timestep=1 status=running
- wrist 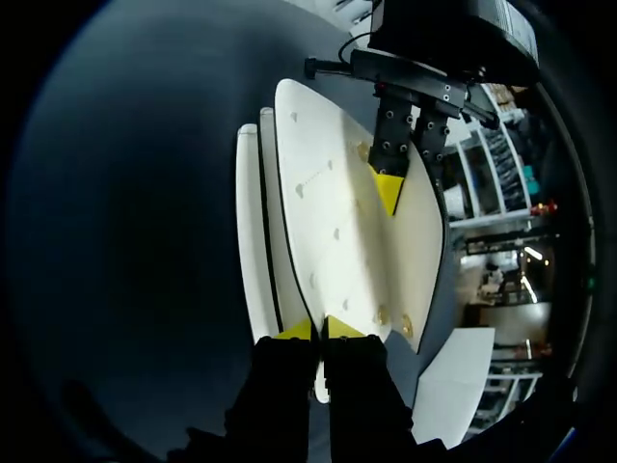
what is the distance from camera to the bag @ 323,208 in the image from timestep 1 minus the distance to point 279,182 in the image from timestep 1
2.0 cm
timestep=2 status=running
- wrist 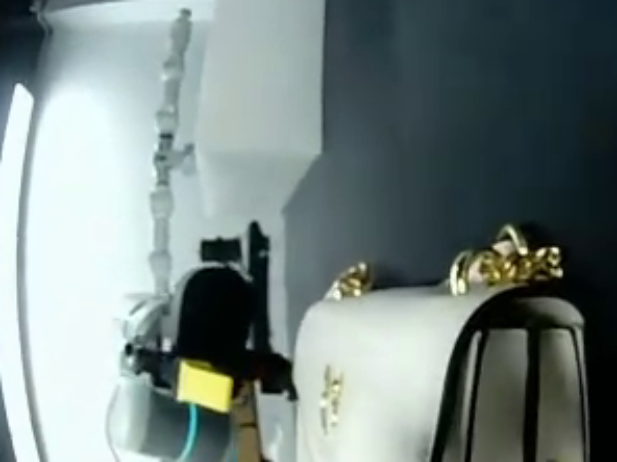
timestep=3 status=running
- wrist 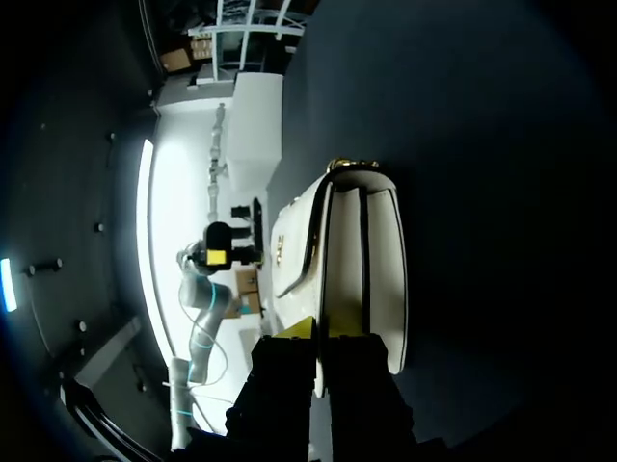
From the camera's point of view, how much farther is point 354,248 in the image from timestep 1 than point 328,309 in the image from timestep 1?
2.5 cm
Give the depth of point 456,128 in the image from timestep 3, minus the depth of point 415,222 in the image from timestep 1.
-4.5 cm
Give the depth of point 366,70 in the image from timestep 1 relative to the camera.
8.8 cm
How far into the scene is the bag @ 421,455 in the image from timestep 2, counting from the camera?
10.4 cm
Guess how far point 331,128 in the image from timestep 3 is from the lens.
21.4 cm
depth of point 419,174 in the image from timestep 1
11.1 cm
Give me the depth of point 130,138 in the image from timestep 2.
288.8 cm
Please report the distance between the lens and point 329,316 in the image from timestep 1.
10.8 cm
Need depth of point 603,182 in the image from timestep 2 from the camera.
11.2 cm
